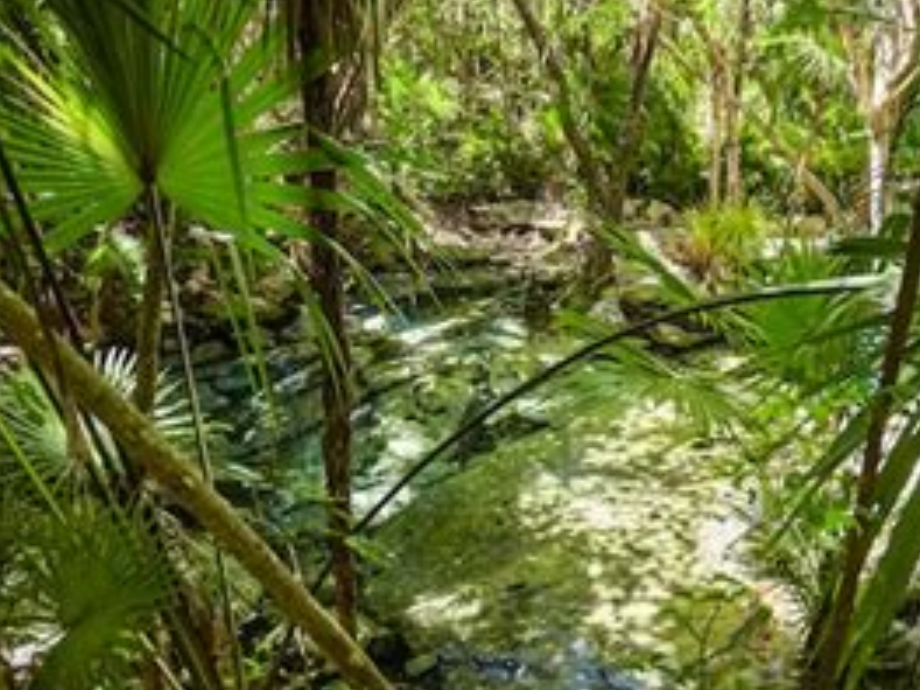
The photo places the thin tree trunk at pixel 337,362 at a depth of 3.61 meters.
